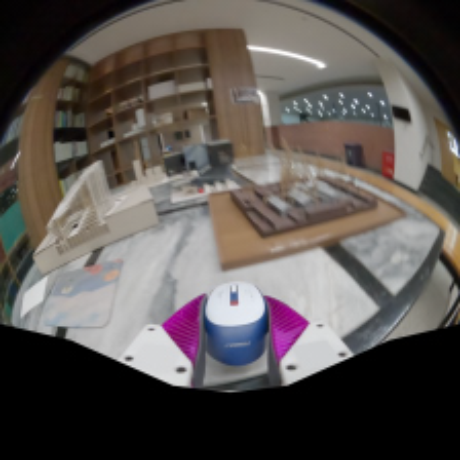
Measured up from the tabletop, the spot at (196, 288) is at 0.000 m.
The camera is 0.218 m above the tabletop.
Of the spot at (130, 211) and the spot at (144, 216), the spot at (130, 211) is higher.
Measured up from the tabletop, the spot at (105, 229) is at 0.050 m.
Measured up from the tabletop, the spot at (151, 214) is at 0.038 m.
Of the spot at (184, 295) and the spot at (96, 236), the spot at (184, 295) is lower.
